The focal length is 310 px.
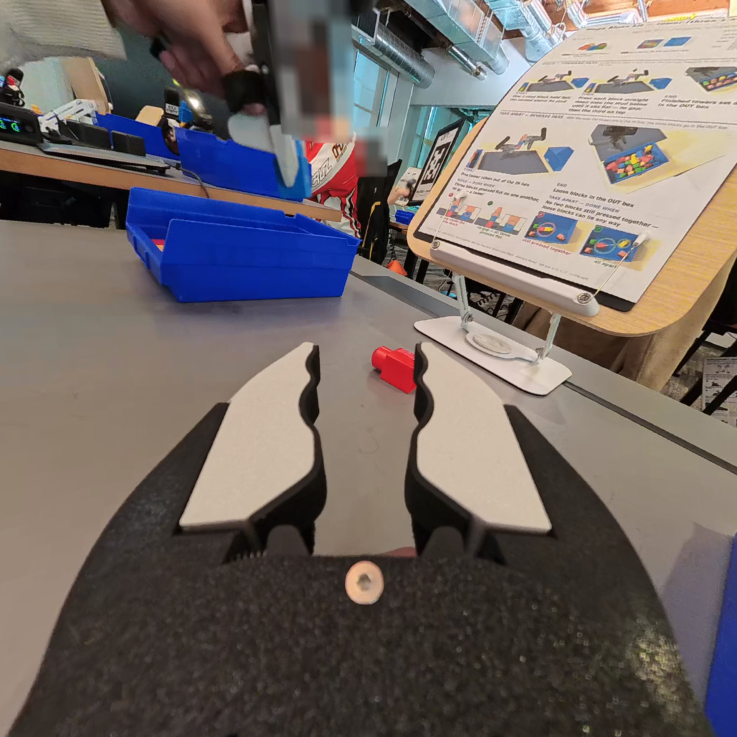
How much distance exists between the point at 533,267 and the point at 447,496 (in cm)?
37.6

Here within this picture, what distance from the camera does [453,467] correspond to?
0.239ft

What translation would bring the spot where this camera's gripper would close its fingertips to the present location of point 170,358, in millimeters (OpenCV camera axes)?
(-187, 0, 149)

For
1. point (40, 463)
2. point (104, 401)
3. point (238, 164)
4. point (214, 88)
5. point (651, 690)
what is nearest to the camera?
point (651, 690)

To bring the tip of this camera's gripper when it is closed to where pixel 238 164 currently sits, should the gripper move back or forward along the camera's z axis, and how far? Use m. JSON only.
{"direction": "forward", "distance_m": 0.606}

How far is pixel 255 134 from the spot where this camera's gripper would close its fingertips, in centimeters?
28.1

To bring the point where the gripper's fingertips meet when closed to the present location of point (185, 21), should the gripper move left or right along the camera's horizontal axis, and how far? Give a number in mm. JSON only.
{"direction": "left", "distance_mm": 144}

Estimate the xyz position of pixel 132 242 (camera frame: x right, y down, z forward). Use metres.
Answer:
(-0.342, -0.183, 0.448)

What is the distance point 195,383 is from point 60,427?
0.288 feet

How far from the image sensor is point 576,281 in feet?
1.11

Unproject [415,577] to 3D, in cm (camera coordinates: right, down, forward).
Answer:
(0.8, 3.4, 5.0)

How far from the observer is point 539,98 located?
41.9 cm

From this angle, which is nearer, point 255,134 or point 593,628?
point 593,628

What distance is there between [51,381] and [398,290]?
0.58 meters

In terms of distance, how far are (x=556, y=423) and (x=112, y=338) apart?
473mm

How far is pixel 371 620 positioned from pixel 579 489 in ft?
0.17

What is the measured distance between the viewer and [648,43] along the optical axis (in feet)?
1.29

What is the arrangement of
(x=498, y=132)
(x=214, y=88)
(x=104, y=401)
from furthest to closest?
(x=498, y=132) > (x=214, y=88) > (x=104, y=401)

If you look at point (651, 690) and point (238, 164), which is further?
point (238, 164)

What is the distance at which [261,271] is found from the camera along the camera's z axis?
1.418 feet

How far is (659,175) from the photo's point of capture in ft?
1.07

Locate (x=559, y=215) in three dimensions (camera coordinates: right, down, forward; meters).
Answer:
(0.224, -0.180, 0.363)

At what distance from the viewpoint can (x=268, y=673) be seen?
0.132ft

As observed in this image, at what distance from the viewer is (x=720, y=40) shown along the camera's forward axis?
354 millimetres

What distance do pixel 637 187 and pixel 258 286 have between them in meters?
0.47

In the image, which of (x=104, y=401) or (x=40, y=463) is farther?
(x=104, y=401)

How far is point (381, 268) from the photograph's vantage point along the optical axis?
2.828ft
